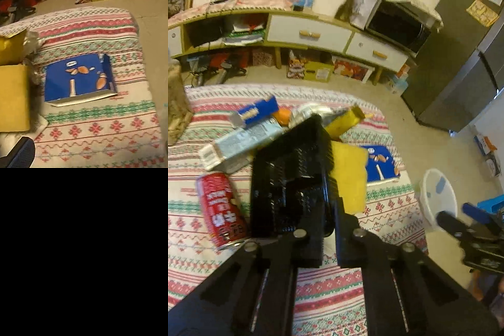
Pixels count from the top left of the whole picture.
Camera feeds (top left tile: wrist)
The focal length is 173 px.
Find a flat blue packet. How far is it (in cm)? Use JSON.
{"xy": [79, 82], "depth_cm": 23.5}
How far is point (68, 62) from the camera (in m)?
0.256
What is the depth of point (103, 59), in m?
0.252
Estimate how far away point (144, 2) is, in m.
0.876
